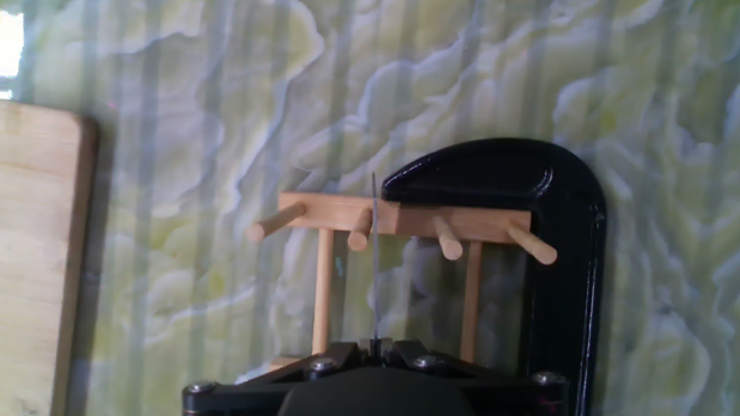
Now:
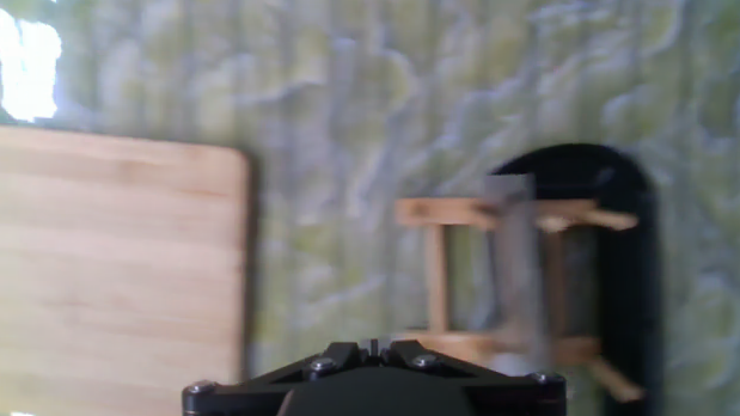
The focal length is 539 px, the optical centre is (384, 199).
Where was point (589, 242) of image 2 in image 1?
[520, 264]
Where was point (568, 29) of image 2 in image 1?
out of view
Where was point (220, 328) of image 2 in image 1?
[42, 341]
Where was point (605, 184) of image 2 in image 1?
[549, 193]
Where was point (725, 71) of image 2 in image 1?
[716, 58]
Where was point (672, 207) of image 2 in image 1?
[632, 228]
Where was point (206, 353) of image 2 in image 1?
[24, 371]
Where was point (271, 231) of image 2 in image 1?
[118, 221]
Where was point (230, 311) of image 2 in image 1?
[55, 321]
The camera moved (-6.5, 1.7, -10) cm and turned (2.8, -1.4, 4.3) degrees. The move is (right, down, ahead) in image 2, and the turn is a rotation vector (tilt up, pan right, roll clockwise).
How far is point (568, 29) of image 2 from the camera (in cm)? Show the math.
Same point in image 1: out of view, so can't triangulate
Depth by eye: about 43.1 cm
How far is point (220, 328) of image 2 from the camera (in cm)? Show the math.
Same point in image 1: (42, 341)
Lens distortion: small
Without the rotation = (42, 341) rotated by (-2.8, 1.4, -4.3) degrees = (68, 392)
Disparity in x = 68 - 220 = -152 px
Pixels from centre = 68 - 384 = -316 px
Depth = (focal length * move right - pixels from centre * move ahead) / disparity = (539 * (-6.5) - (-316) * (-10)) / (-152) = (-3503.5 - 3160) / (-152) = -6663.5 / (-152) = 43.8 cm
